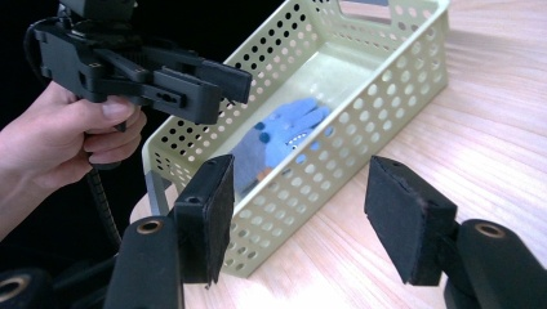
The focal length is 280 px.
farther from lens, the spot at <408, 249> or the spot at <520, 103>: spot at <520, 103>
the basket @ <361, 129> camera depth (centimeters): 23
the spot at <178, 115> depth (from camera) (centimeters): 17
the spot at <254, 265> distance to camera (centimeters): 26
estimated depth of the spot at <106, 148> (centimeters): 22
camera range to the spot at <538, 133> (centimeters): 20
